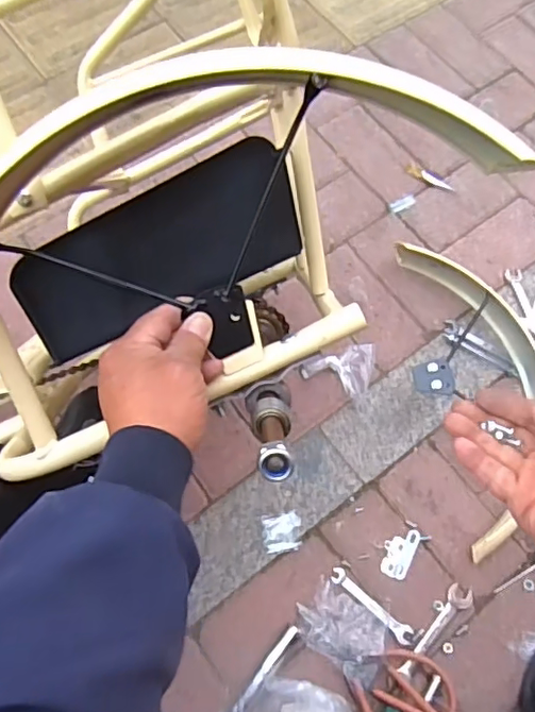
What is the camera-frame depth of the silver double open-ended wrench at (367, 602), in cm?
75.5
